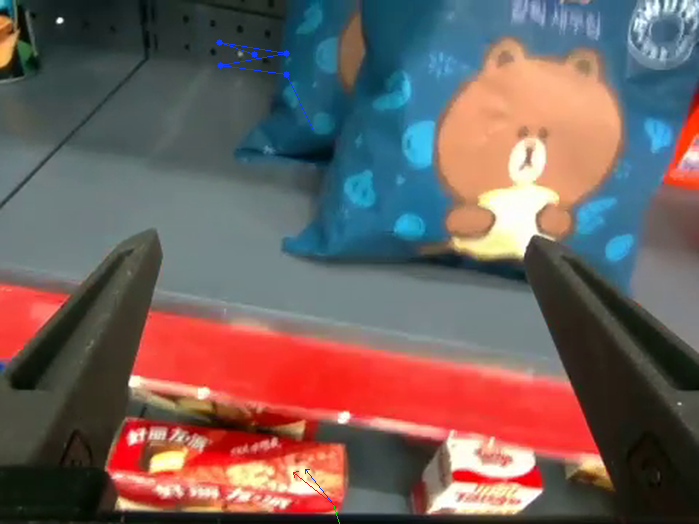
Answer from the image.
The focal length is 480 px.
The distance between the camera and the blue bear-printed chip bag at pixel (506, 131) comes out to 0.23 m.
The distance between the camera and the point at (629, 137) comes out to 0.24 m.
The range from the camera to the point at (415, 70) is 0.22 m.
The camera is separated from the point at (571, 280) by 0.11 m.
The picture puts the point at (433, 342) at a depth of 0.25 m.
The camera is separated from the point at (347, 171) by 0.25 m.
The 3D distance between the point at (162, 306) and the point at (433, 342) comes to 0.14 m.
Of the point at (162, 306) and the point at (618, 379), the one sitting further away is the point at (162, 306).
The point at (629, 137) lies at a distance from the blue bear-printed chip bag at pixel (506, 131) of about 0.06 m.
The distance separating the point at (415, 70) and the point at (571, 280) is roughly 0.15 m.
